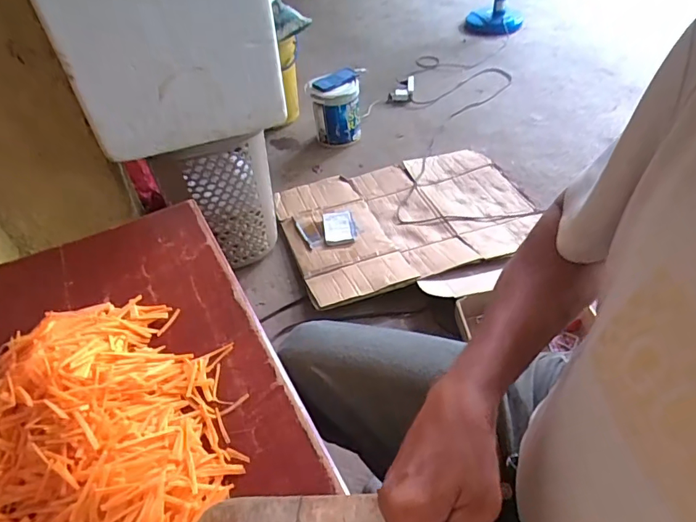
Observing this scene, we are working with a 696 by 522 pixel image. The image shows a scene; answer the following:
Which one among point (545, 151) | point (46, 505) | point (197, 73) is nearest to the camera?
point (46, 505)

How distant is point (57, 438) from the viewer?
0.48 m

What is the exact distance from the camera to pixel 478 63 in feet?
6.88

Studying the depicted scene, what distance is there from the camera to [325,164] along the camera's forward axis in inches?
64.15

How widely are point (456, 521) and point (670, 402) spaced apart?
0.15 metres

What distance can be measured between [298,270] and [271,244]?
0.11 meters

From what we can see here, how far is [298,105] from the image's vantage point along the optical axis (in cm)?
195.3

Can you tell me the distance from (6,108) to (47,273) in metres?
0.45

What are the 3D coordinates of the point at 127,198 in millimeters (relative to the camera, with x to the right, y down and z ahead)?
(-562, -161, 1211)

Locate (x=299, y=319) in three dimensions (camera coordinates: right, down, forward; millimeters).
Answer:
(-120, 147, 1188)

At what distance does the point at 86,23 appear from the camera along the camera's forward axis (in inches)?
32.83

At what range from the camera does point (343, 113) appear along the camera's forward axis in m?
1.64

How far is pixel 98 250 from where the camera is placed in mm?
753

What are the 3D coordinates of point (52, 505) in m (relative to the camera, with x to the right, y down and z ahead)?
(-0.283, 0.234, 0.453)

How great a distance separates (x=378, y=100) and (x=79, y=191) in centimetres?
113.3

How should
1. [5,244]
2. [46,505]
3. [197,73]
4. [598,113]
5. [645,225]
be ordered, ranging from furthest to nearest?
[598,113] > [5,244] > [197,73] > [46,505] > [645,225]

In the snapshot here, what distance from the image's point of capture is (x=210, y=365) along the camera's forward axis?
0.59 metres

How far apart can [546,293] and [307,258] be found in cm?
93.5

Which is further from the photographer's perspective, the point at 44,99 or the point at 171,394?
the point at 44,99

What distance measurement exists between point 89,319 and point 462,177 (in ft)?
3.95

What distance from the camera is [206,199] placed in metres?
1.12

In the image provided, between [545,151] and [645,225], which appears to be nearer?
[645,225]

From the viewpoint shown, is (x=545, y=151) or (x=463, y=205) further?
(x=545, y=151)
